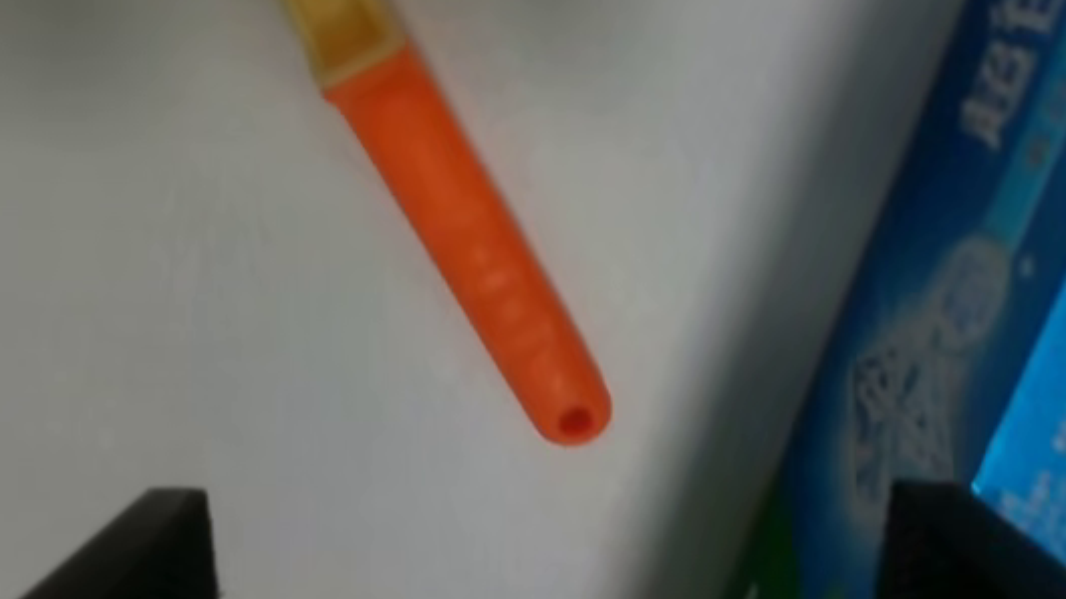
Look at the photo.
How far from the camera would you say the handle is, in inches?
7.6

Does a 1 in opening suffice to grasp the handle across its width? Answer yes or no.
Yes

